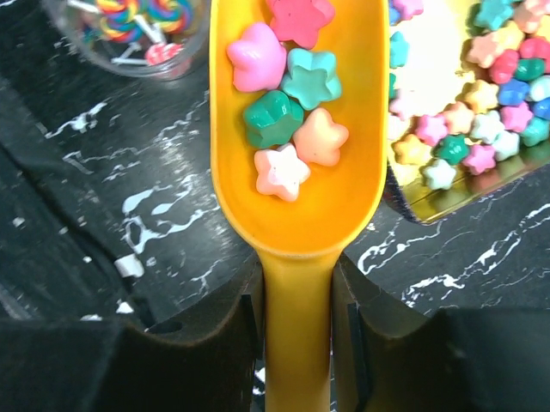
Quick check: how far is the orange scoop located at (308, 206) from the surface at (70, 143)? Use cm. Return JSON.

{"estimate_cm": 20.3}

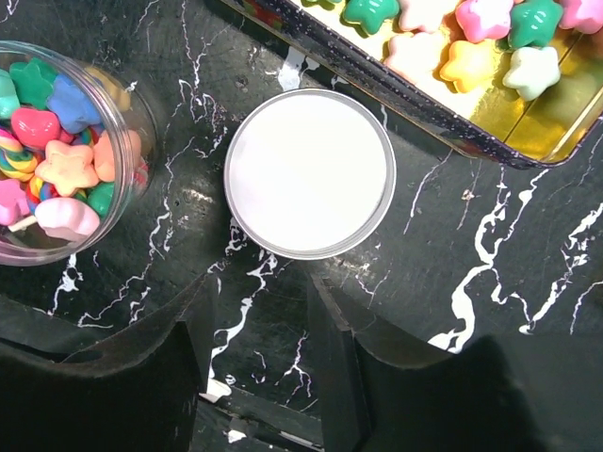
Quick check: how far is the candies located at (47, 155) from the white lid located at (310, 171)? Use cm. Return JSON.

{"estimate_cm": 12.0}

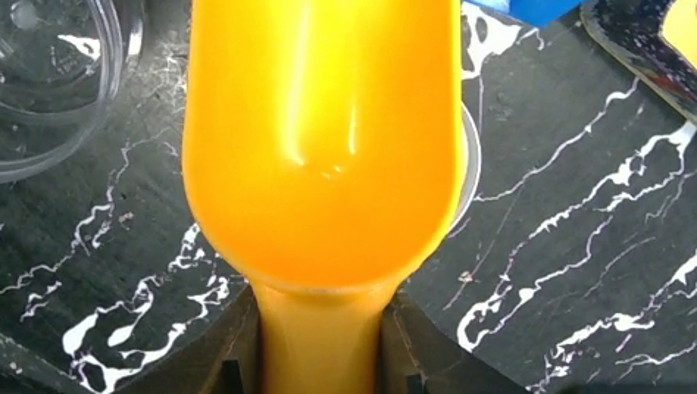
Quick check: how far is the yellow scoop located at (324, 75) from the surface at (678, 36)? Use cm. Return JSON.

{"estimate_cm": 18.6}

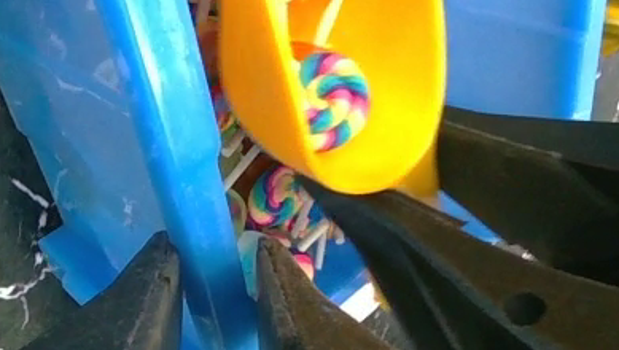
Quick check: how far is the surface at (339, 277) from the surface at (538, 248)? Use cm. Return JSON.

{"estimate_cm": 9.1}

